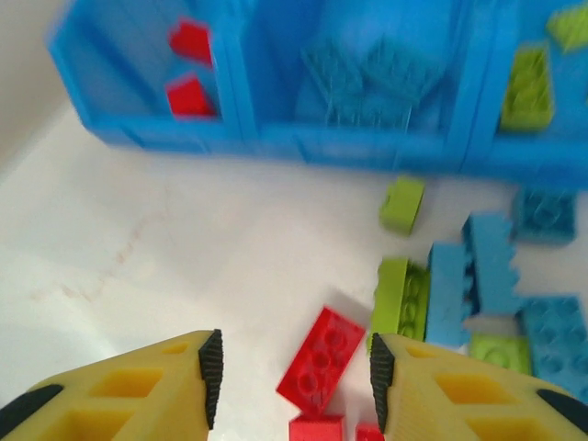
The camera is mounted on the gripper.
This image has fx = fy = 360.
Operator: Treating the picture as a map oriented with south at the top, which is further south: the red brick at (x=320, y=356) or the loose legos?
Robot: the loose legos
Operator: If you flipped this picture across its horizontal axis, on which side of the loose legos would the red brick at (x=320, y=356) be: right or left?
Robot: left
Operator: In a horizontally flipped, selfie-style version of this photo, is the loose legos on the left or right?
Robot: left
